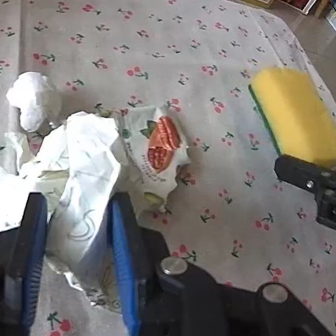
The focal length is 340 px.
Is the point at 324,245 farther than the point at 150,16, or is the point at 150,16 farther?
the point at 150,16

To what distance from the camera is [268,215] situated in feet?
0.853

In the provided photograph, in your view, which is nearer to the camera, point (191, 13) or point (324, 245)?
point (324, 245)

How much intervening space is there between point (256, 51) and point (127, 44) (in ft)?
0.541

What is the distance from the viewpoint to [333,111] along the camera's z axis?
40.1cm

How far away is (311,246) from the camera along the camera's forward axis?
266 mm

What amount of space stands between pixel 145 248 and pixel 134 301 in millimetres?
18

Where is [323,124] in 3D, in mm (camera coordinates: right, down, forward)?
(126, -29, 249)

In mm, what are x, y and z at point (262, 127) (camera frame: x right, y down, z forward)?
(90, -34, 307)

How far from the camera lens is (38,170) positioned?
0.126m

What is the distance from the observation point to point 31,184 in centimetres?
12.3

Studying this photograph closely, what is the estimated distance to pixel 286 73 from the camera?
26.4 centimetres

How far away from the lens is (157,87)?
0.901 ft

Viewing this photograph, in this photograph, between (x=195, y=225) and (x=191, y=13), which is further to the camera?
(x=191, y=13)

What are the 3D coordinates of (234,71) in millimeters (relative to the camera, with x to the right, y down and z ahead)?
(70, -94, 330)

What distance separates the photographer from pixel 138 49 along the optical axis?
28.7cm

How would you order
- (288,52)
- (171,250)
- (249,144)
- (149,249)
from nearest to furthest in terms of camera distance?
(149,249) → (171,250) → (249,144) → (288,52)

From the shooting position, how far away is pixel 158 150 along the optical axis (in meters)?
0.238

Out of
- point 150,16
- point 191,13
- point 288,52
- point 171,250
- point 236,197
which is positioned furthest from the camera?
point 288,52

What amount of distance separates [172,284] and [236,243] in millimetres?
169

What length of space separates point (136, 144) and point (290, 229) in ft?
0.474

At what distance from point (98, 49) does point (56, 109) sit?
8.6 cm

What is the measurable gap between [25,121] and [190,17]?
23.8 centimetres
